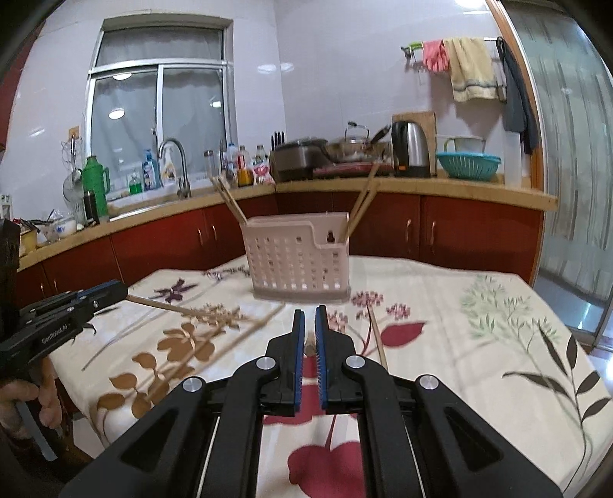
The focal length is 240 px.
The camera is separated from the floral cloth at pixel (481, 326) by 276 millimeters.
The Euclidean distance from the floral cloth at pixel (481, 326) to the point at (459, 389) measures 137 millimeters.
Looking through the camera, the point at (458, 235) is about 580 millimeters away.
From the viewpoint of this photo, the worktop at pixel (423, 191) is 609 millimeters away.
Of the point at (485, 316) and the point at (459, 389), the one with the larger depth is the point at (485, 316).
Looking at the point at (340, 194) and the point at (265, 278), what sits nearer the lens is the point at (265, 278).
The distance from the camera to the point at (265, 78) is 1553 millimeters.
